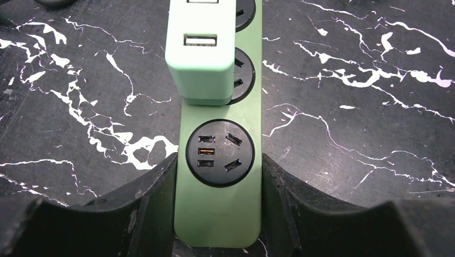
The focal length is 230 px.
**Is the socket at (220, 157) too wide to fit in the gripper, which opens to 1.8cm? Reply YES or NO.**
YES.

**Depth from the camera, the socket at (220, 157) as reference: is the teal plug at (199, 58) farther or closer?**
Closer.

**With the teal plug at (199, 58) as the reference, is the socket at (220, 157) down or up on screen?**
Down.

